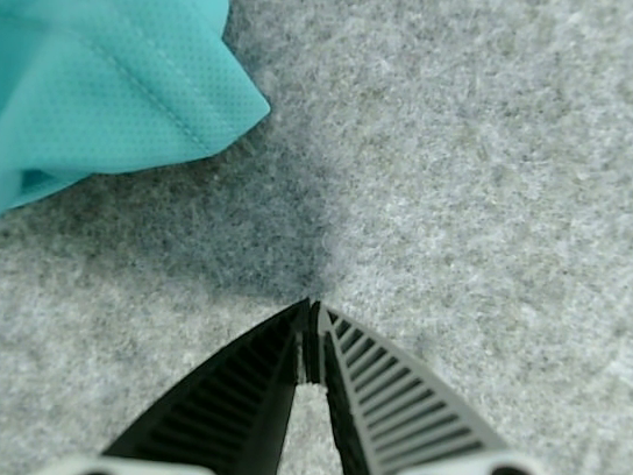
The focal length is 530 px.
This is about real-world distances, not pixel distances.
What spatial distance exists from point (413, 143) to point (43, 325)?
9.9cm

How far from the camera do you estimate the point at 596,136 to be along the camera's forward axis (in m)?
0.124

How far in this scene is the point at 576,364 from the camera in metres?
0.135

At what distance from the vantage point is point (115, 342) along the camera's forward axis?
0.132 metres

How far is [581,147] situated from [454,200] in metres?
0.032

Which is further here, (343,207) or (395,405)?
(343,207)

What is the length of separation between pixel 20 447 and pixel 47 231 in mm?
57

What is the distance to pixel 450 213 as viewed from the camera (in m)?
0.127

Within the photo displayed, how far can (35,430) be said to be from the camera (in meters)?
0.135

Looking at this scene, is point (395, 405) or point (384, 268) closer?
point (395, 405)

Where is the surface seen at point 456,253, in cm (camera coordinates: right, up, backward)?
(3.4, -0.4, -12.9)

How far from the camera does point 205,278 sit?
0.424 feet

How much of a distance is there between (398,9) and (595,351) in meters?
0.097

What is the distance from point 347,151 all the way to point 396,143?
1.2 cm

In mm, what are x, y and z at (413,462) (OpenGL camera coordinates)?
(14, -33, -78)

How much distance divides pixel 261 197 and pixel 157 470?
67 mm

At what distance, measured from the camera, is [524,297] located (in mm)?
132

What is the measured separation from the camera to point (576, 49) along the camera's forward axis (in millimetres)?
119

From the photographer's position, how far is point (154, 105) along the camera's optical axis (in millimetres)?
106

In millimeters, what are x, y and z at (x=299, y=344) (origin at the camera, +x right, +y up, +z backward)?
(-4, -23, -117)
